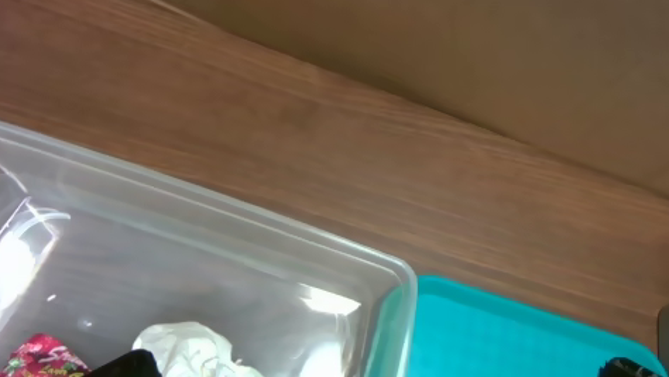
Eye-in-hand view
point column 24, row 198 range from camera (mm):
380
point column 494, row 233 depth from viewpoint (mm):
462
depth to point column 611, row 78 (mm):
401
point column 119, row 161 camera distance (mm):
316
